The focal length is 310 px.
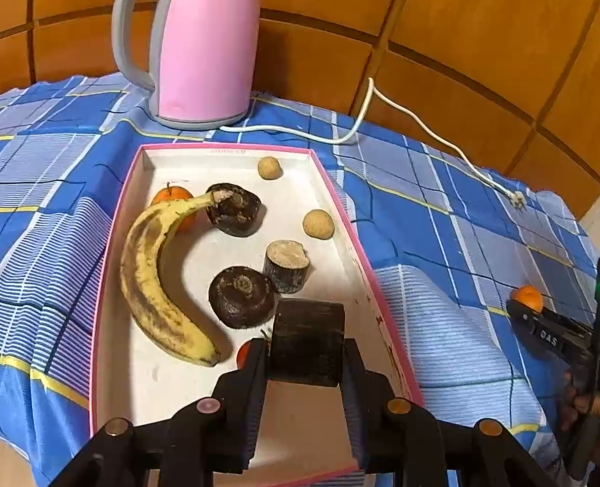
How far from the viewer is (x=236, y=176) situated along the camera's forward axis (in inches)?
12.41

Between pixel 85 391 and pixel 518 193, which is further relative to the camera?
pixel 518 193

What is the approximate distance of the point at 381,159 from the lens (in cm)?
44.2

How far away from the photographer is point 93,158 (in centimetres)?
29.5

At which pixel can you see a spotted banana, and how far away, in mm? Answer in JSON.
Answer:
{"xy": [149, 282], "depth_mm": 175}

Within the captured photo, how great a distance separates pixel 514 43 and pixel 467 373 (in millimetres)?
585

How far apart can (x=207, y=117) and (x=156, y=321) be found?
0.291 m

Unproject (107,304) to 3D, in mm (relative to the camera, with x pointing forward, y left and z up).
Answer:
(167, 124, -37)

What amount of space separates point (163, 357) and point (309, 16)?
0.530 m

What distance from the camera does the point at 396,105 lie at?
458 mm

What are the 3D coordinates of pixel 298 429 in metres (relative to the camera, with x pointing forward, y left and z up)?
(0.162, 0.001, -0.112)

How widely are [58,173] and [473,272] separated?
0.502 meters

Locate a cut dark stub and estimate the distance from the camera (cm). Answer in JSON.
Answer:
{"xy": [286, 264], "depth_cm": 21.5}

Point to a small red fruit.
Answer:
(244,353)

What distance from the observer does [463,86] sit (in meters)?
0.475

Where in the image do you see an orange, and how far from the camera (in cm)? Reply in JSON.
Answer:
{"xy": [171, 197], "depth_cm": 22.3}

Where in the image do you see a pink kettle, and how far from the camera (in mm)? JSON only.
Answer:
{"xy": [199, 34], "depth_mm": 281}

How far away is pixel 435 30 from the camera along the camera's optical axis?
0.406 m

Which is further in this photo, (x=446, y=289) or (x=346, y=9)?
(x=346, y=9)

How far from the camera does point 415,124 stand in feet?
1.755

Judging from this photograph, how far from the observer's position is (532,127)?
1.635 ft

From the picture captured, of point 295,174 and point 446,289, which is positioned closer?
point 446,289
